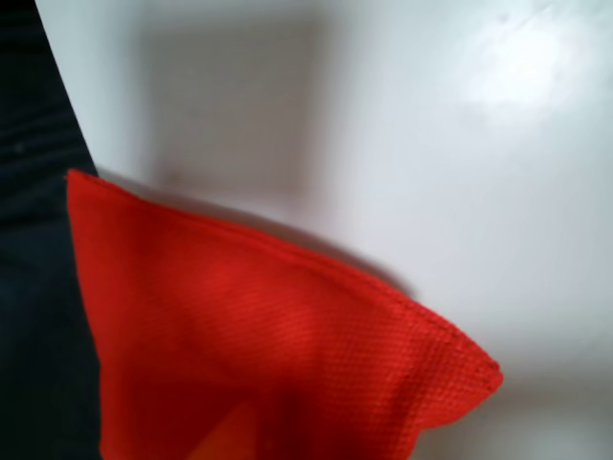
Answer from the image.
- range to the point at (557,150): 4 inches
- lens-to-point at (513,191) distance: 4 inches
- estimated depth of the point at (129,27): 3 inches
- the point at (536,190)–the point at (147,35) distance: 5 inches
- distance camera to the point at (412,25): 3 inches
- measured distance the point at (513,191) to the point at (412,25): 2 inches
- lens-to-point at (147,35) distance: 3 inches
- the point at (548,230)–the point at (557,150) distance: 1 inch
